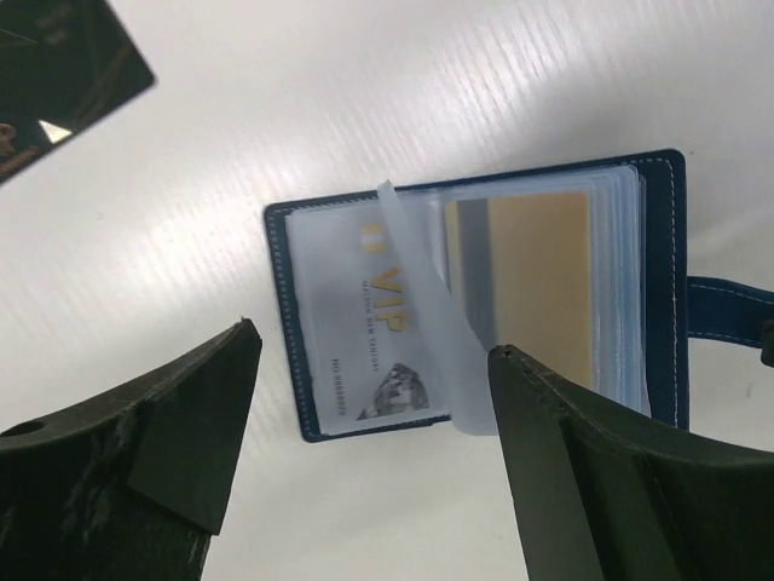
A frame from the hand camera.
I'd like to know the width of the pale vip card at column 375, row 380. about 1.9 inches
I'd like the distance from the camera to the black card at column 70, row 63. about 7.2 inches
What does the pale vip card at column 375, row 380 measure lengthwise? about 3.8 inches
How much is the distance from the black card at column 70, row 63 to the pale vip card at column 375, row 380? about 6.8 inches
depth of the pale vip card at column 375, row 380 about 7.9 inches
